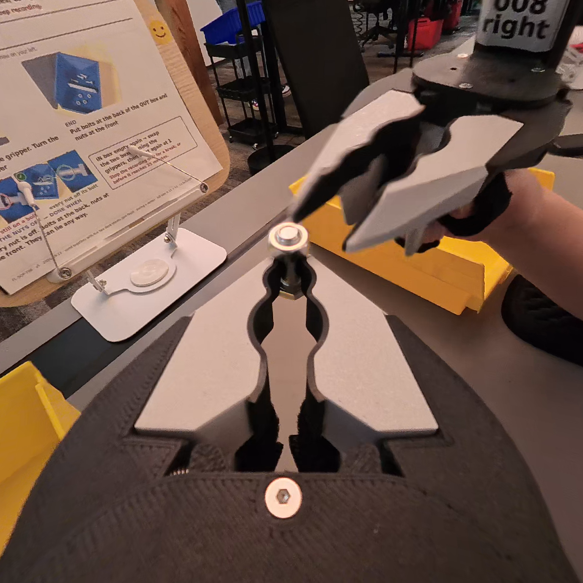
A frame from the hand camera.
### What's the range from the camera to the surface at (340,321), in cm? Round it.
~9 cm

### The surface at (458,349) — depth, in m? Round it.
~0.36 m

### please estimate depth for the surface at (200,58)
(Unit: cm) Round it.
~257 cm

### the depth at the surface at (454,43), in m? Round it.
~3.70 m

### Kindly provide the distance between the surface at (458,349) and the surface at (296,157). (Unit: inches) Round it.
~23 in

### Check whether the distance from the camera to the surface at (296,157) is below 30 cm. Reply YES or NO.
NO

